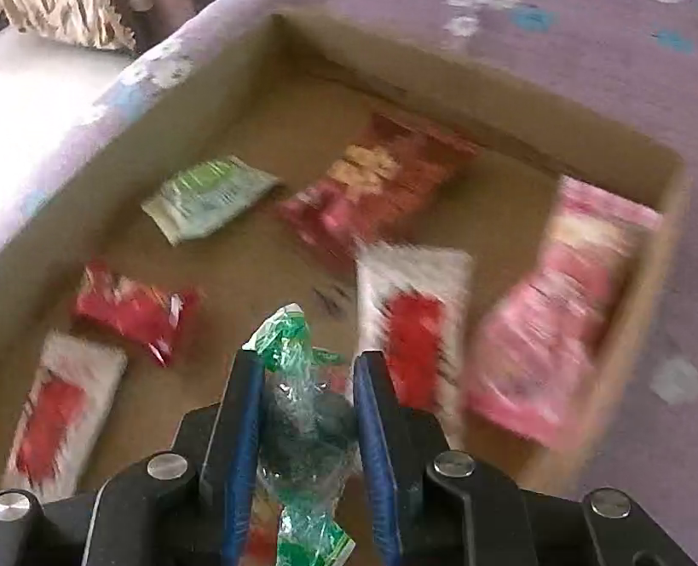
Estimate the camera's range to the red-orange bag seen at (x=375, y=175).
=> Estimated at 18.8 cm.
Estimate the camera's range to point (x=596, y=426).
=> Estimated at 12.3 cm.
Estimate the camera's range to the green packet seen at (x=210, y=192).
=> Estimated at 19.9 cm.
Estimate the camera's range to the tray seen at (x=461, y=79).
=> Estimated at 19.7 cm.
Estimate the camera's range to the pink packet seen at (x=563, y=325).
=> Estimated at 15.7 cm.
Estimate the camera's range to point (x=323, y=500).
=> Estimated at 10.8 cm.
